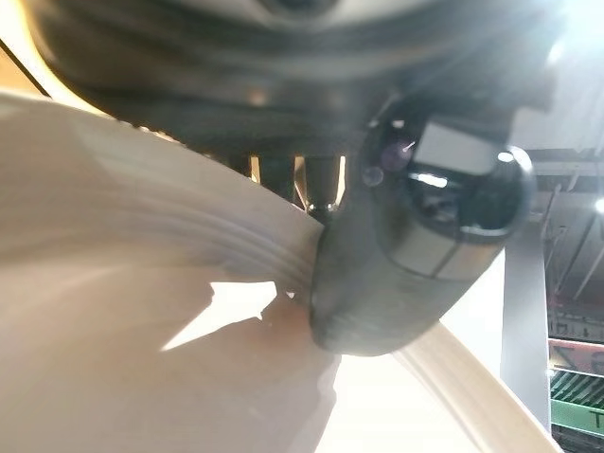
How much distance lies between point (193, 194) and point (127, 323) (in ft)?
0.15

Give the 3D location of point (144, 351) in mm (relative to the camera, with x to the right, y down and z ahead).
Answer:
(-48, 38, 89)

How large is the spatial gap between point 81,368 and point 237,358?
0.04 m

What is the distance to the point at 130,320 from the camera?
9.2cm

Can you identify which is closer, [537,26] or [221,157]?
[537,26]

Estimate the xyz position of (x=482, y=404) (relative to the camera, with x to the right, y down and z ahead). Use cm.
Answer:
(5.2, 5.1, 7.9)

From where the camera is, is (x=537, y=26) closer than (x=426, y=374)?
Yes

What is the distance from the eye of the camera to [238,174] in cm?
8.0

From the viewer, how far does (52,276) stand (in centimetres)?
8.6

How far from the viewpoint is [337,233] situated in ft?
0.21

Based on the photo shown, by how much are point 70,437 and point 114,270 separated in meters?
0.04

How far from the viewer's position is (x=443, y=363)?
0.08 m

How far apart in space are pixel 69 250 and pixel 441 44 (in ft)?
0.34

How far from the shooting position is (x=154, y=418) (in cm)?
7.7

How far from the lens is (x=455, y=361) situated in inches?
3.14

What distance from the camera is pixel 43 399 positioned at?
0.236 feet

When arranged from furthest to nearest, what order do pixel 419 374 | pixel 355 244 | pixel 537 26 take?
1. pixel 419 374
2. pixel 355 244
3. pixel 537 26

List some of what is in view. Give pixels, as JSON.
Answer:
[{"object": "pale plate", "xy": [141, 331]}]
